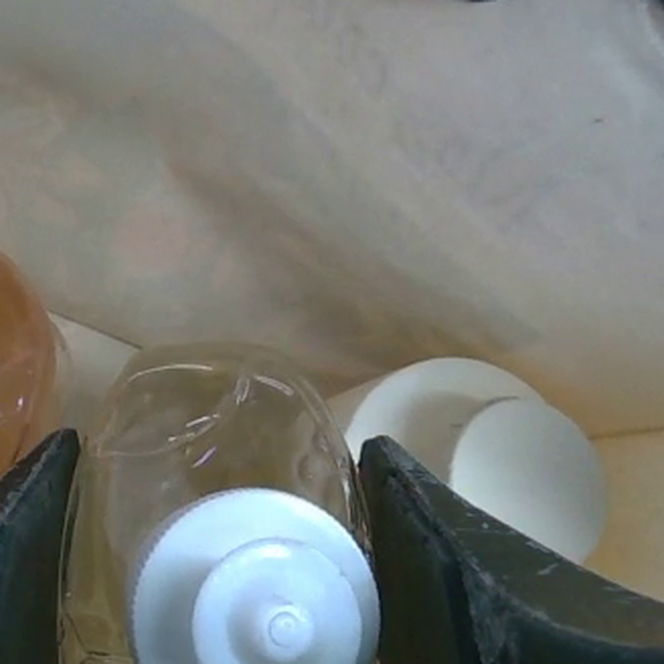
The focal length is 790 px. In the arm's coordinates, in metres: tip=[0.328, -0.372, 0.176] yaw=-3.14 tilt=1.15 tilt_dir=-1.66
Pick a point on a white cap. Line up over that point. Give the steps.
White cap: at (252, 616)
Where the gripper would land: (225, 457)
Gap right in the image ≈ -0.005 m (measured parallel to the ground, though from here the point appears right of the landing spot)
Gap up in the image ≈ -0.026 m
Image right, in the arm's axes = (cos(yaw), sin(yaw)) = (cos(-3.14), sin(-3.14)) = (-1.000, -0.002)
Image up, in the arm's axes = (-sin(yaw), cos(yaw)) = (0.002, -1.000)
Move = gap right × image right + gap up × image up = -0.005 × (-1.000, -0.002) + (-0.026) × (0.002, -1.000) = (0.005, 0.026) m
New position = tip + move = (0.328, -0.372) + (0.005, 0.026) = (0.333, -0.346) m
Distance to move = √(0.005² + 0.026²) = 0.026 m
Lined up already (within 0.02 m)? 0.026 ≥ 0.02, so no
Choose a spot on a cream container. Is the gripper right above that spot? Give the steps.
Cream container: at (484, 460)
Where the gripper would land: (225, 457)
Gap right in the image ≈ 0.058 m
Gap up in the image ≈ 0.002 m
Image right, in the arm's axes = (cos(yaw), sin(yaw)) = (cos(-3.14), sin(-3.14)) = (-1.000, -0.002)
Image up, in the arm's axes = (-sin(yaw), cos(yaw)) = (0.002, -1.000)
Move = gap right × image right + gap up × image up = 0.058 × (-1.000, -0.002) + 0.002 × (0.002, -1.000) = (-0.058, -0.002) m
New position = tip + move = (0.328, -0.372) + (-0.058, -0.002) = (0.270, -0.374) m
Distance to move = √((-0.058)² + (-0.002)²) = 0.058 m
Lined up (within 0.02 m)? 0.058 ≥ 0.02, so no
